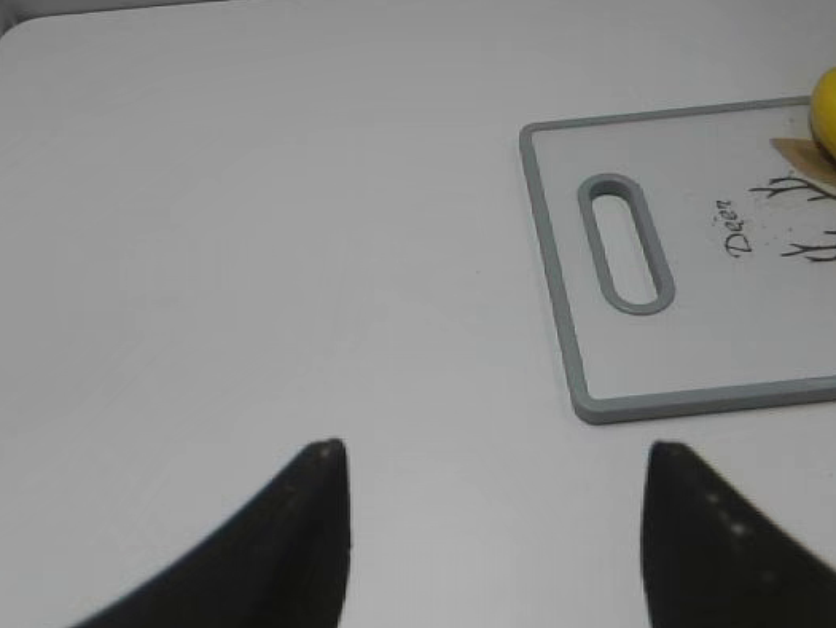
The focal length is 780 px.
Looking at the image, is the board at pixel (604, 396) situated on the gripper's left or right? right
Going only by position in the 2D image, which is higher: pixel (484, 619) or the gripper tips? the gripper tips
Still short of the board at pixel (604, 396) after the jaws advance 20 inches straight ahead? no
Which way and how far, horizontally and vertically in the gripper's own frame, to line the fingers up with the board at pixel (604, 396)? right 2.2 inches, then down 4.3 inches
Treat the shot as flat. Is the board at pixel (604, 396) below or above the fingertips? above
